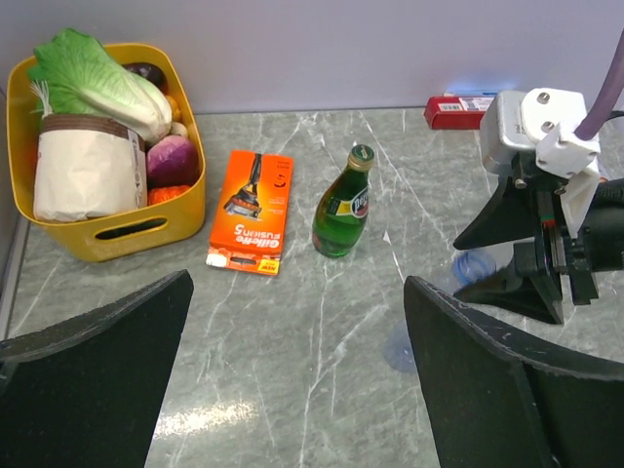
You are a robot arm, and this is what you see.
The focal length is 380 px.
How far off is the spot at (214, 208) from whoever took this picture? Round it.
57 cm
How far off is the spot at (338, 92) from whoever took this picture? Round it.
71 cm
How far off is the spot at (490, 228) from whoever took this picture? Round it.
31 cm
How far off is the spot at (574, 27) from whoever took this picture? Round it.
68 cm
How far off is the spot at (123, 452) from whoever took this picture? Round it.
10 cm
